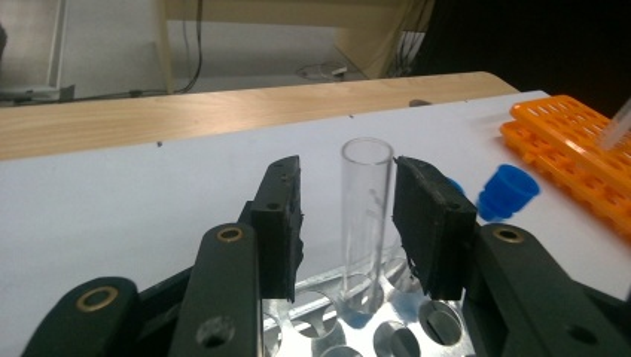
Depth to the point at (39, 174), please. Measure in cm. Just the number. 22.7
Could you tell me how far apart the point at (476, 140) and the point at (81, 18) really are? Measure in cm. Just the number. 231.5
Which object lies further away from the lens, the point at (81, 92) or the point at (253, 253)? point at (81, 92)
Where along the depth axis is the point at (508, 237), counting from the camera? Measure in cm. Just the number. 7.0
